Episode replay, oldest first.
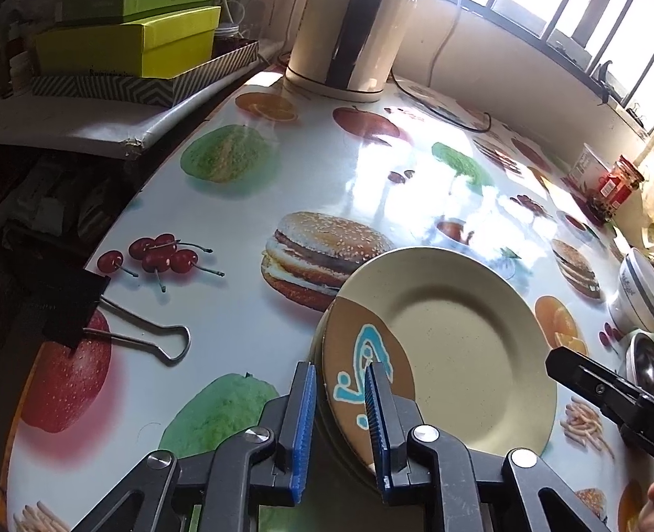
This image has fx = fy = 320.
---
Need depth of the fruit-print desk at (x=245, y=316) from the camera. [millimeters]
176 millimetres.
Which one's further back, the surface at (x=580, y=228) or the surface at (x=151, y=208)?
The surface at (x=580, y=228).
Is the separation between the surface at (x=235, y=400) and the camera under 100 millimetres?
No.
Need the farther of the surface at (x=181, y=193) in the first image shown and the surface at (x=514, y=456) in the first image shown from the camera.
The surface at (x=181, y=193) in the first image shown.
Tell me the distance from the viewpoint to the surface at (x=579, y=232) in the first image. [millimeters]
372 millimetres.
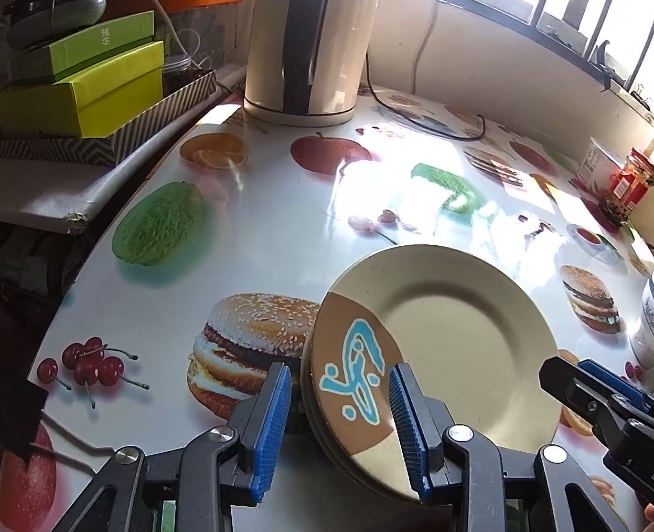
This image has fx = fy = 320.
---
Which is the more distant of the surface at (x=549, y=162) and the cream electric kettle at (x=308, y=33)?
The surface at (x=549, y=162).
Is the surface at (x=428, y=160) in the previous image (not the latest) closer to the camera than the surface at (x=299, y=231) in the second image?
No.
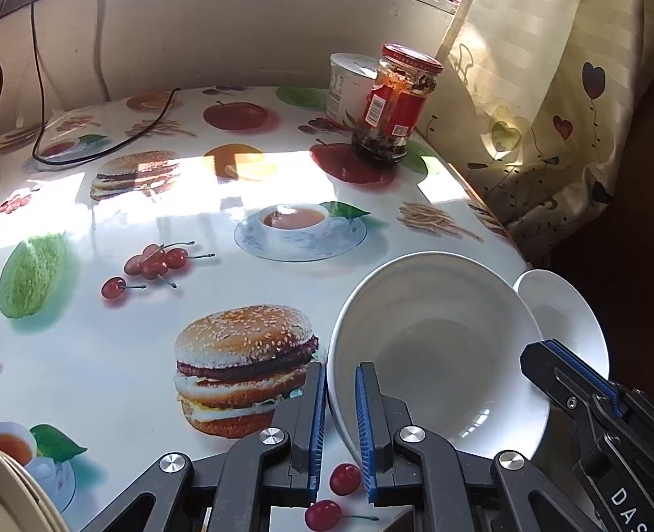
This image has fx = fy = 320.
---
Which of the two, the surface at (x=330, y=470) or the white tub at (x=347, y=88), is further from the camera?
The white tub at (x=347, y=88).
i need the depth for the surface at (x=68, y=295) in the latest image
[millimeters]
174 millimetres.
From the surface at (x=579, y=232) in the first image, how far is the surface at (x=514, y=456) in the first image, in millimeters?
466 millimetres.
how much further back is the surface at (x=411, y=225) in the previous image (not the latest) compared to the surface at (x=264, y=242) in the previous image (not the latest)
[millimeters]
36 millimetres.
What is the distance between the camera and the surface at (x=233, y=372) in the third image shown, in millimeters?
177 millimetres.
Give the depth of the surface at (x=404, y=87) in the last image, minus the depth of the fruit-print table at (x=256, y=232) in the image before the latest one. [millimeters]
50 millimetres.
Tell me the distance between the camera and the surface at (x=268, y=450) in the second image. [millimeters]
76 millimetres.
